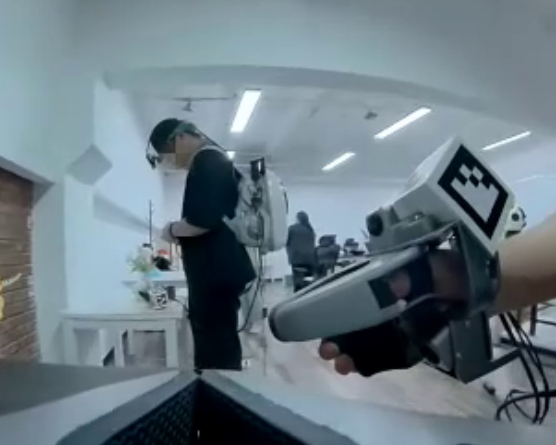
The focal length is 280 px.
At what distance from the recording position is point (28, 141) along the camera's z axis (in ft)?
2.897

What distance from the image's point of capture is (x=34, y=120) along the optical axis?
922 millimetres

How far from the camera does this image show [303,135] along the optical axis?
434.9cm

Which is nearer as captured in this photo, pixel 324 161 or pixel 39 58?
pixel 39 58

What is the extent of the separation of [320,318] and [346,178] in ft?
15.881

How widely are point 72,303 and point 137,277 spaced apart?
384mm

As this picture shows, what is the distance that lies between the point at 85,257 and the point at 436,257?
5.482 feet

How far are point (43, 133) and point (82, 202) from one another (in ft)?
1.532

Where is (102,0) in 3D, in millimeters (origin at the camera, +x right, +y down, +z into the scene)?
(-1067, -1551, 1361)

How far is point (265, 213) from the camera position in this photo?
1.324 metres

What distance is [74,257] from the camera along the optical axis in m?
1.201

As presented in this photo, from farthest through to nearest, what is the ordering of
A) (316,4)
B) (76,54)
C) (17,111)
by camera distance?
(316,4), (76,54), (17,111)

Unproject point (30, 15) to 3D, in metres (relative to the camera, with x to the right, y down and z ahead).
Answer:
(-1.042, -1.001, 0.785)

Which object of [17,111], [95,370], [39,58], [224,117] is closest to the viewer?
[95,370]

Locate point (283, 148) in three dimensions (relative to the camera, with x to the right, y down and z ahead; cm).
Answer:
(10.8, -115.7, 439.7)

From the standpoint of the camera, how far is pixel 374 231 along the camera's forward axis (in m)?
0.239

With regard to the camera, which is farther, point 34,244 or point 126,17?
point 126,17

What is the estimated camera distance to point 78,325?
1.020 m

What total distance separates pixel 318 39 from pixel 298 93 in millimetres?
1977

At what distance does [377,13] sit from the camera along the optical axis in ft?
6.222

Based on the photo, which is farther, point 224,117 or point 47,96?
point 224,117

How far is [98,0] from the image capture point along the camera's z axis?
4.443ft

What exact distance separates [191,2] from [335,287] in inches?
82.15
